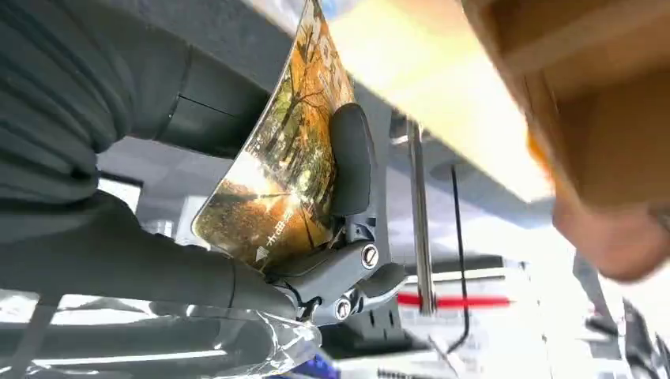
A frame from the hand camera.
Let me know whether point 389,25 is farther from the camera than 0.11m. Yes or no?
Yes.
Give the depth of point 616,170 relative to the camera. I need it in m. A rough figure will do. Just the number.
0.15
depth from camera for point 484,330
I need it in m. A rough figure will do. Just the number.
4.68
Calculate the distance from point 476,92 to point 389,25. I need it in m. A rough figure will do. Just the number.
0.11
Work out which of point 476,92 and point 653,166 is closer to the camera.
point 653,166
